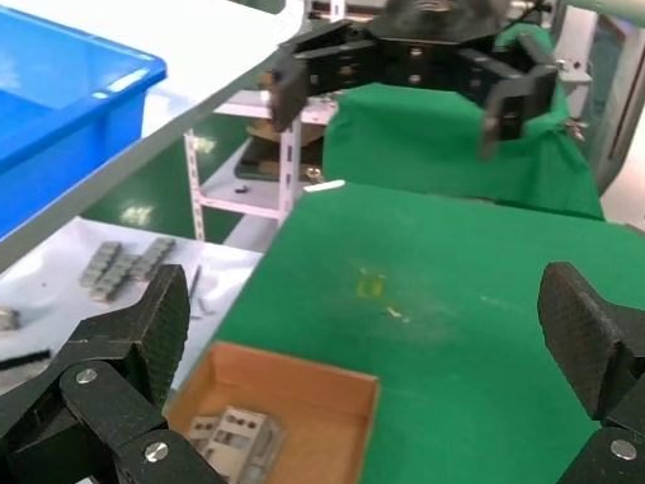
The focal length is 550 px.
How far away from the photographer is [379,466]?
0.531 meters

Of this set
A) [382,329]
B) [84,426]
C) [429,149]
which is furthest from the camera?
[429,149]

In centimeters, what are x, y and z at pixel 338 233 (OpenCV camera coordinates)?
(2.5, -1.4, 86.3)

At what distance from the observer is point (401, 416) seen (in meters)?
0.581

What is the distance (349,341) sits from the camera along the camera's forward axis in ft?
2.194

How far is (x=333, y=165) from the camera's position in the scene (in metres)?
1.504

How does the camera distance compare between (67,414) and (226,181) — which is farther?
(226,181)

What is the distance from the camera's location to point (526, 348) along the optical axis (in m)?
0.675

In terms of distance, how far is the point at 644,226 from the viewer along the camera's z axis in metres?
1.926

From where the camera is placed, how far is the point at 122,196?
228.6 centimetres

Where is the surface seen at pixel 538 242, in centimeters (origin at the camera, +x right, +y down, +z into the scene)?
(34.4, 0.0, 87.6)

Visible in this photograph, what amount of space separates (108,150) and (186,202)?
1918 mm

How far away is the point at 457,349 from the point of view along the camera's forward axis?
0.666 meters

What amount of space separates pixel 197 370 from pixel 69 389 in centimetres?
47.7

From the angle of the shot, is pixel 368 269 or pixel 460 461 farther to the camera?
pixel 368 269

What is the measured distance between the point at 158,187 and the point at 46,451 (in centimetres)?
238.3

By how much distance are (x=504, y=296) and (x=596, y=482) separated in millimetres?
714

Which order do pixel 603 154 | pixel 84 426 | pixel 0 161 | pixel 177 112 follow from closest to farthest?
1. pixel 84 426
2. pixel 0 161
3. pixel 177 112
4. pixel 603 154

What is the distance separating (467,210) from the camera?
94.5 cm

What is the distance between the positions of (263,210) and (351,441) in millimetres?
1295

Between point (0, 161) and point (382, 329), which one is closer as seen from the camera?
point (0, 161)

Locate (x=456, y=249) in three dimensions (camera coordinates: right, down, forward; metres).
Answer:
(0.205, 0.012, 0.845)

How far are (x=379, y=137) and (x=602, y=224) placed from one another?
2.159 feet
